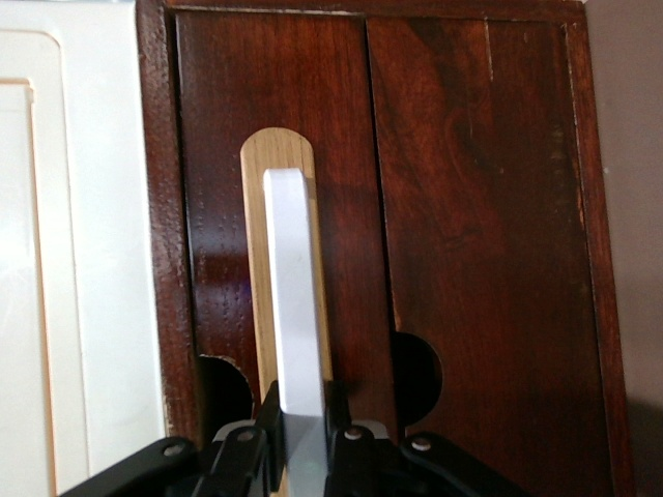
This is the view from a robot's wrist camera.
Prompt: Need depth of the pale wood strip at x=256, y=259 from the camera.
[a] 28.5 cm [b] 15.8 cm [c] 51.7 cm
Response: [b]

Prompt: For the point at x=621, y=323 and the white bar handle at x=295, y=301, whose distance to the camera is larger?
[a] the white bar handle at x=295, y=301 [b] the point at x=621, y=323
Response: [b]

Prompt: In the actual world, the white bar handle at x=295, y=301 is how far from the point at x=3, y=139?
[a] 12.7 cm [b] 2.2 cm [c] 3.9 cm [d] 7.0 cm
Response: [a]

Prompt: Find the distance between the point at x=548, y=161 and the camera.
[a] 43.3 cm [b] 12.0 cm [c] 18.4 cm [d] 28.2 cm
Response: [c]

